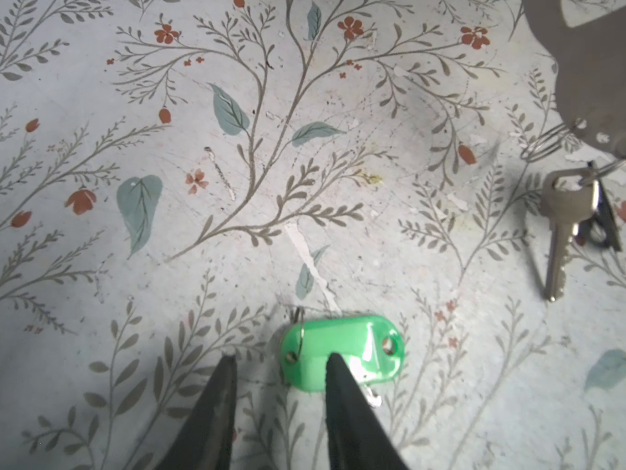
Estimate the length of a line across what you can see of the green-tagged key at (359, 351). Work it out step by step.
Physical span: about 4.8 cm
Edges: (280, 360), (403, 347)
Span in pixels = sqrt((403 - 280)^2 + (360 - 347)^2) = 124 px
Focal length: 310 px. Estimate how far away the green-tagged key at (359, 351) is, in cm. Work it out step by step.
Distance = focal length * physical span / span in pixels = 310 * 4.8 / 124 = 12.0 cm
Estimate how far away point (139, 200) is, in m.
0.137
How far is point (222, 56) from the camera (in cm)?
16.9
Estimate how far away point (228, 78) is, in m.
0.163
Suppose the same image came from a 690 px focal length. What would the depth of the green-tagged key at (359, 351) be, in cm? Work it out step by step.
Distance = focal length * physical span / span in pixels = 690 * 4.8 / 124 = 26.7 cm
